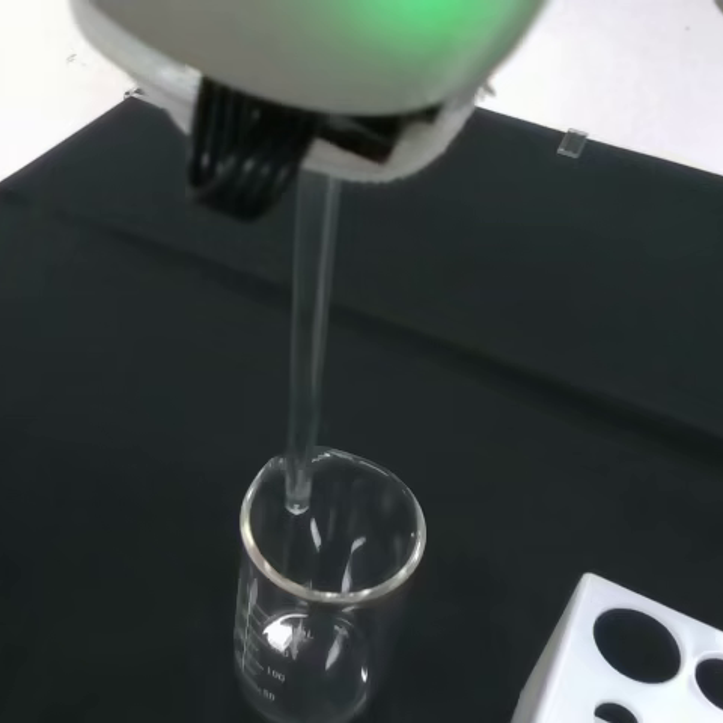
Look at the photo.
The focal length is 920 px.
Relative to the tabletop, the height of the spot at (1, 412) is 0 inches.
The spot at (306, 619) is 3 inches above the tabletop.
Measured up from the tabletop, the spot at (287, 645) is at 2 inches.
